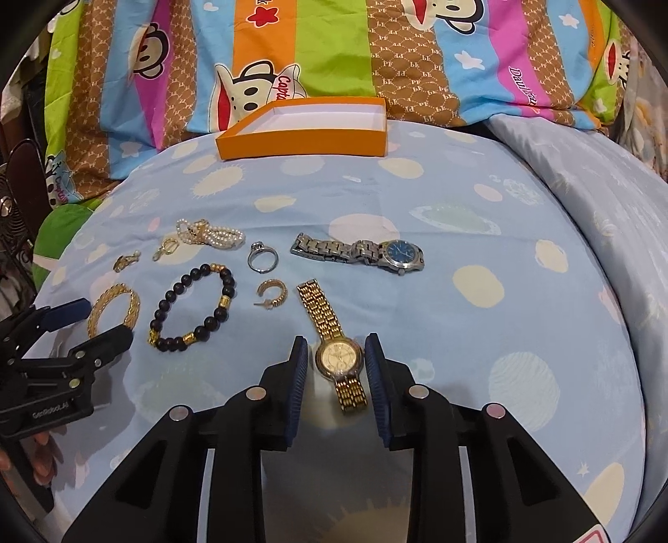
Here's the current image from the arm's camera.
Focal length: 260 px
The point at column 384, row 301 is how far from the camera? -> I'd estimate 0.143 m.
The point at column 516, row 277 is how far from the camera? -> I'd estimate 0.145 m.
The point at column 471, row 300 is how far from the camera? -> I'd estimate 0.138 m.
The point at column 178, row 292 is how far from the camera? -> I'd estimate 0.155 m.
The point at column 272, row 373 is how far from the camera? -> I'd estimate 0.091 m.
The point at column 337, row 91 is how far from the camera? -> I'd estimate 0.381 m.
